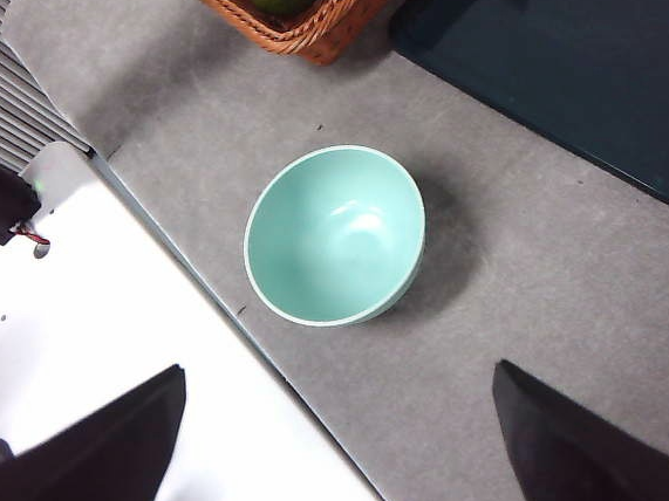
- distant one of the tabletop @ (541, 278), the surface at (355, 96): The surface at (355, 96).
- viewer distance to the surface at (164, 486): 0.37 metres.
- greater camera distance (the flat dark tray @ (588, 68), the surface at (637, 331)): The flat dark tray @ (588, 68).
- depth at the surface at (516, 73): 0.37 metres.
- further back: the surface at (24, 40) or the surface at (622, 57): The surface at (24, 40).
